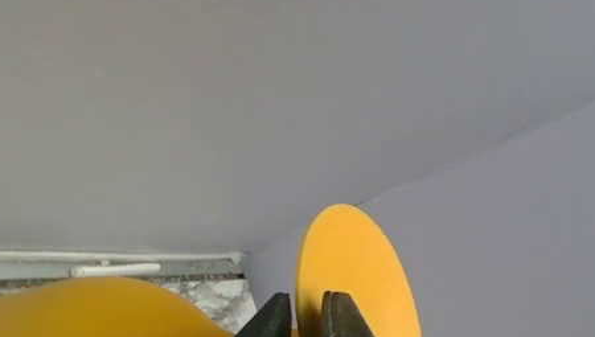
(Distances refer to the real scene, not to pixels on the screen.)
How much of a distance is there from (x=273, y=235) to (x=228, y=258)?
7.0cm

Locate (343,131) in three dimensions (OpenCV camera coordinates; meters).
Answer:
(0.040, -0.031, 0.496)

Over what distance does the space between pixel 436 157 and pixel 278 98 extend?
0.347 metres

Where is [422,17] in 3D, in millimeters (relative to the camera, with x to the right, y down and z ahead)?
(75, -90, 350)

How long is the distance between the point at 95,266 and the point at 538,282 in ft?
1.677

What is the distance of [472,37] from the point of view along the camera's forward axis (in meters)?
0.397

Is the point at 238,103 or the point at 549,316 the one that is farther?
the point at 549,316

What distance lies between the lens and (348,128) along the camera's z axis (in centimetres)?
49.1

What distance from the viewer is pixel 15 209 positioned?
0.429 m

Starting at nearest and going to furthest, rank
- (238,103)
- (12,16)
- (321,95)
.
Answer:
(12,16), (238,103), (321,95)

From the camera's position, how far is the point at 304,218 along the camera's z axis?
2.514 ft

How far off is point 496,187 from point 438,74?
12.90 inches

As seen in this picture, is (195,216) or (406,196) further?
(406,196)

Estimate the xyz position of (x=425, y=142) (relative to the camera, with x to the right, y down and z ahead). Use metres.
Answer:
(0.136, -0.027, 0.606)

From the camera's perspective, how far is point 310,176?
590mm

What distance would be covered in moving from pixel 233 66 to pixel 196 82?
0.93 inches

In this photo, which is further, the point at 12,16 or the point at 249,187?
the point at 249,187

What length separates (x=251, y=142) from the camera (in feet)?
1.486

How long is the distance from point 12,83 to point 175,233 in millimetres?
353

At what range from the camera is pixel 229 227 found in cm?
68.3

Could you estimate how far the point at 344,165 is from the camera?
59.6 cm

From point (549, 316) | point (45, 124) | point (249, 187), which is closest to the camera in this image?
point (45, 124)

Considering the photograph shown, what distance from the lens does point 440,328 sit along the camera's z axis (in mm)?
721
